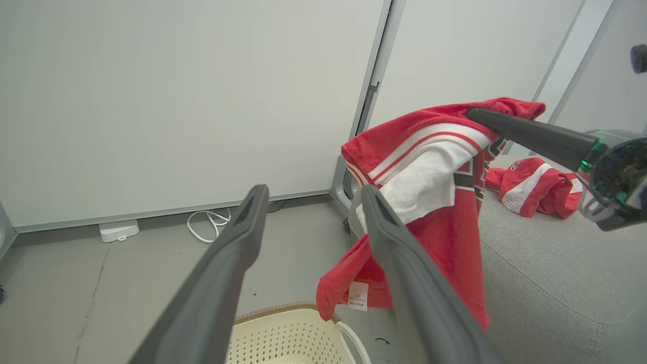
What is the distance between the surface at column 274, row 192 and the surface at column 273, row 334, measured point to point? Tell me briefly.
Straight line: 0.475 m.
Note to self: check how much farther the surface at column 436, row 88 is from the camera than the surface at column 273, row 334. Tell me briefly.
Roughly 0.494 m.
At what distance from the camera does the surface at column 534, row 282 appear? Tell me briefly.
The camera is 0.351 m from the surface at column 534, row 282.
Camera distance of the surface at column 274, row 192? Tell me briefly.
Estimated at 0.856 m.
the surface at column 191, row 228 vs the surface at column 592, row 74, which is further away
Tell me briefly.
The surface at column 592, row 74 is the farther one.
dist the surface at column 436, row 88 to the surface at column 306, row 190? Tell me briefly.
roughly 0.638 m
